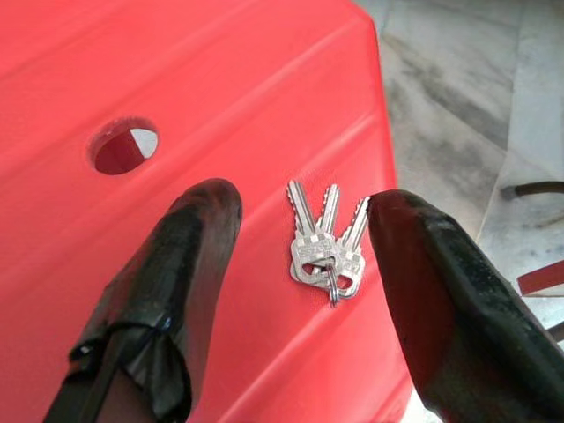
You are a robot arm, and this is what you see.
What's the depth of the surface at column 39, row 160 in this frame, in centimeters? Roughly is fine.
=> 15
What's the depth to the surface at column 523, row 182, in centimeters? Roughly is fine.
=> 69
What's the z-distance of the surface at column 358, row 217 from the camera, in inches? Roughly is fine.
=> 6
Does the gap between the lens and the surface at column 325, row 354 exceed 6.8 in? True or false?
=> False.
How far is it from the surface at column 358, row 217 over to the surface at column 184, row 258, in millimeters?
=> 103
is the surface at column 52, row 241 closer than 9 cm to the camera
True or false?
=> False.
